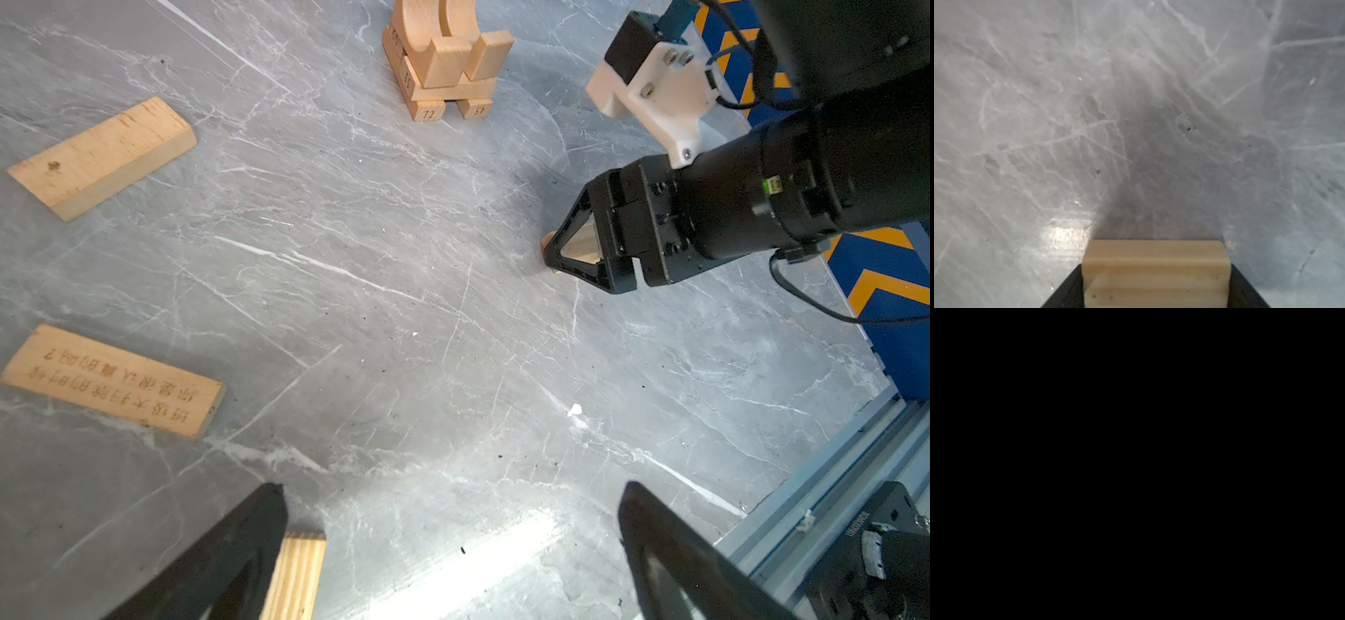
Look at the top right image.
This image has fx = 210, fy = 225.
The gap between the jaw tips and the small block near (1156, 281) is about 1.4 cm.
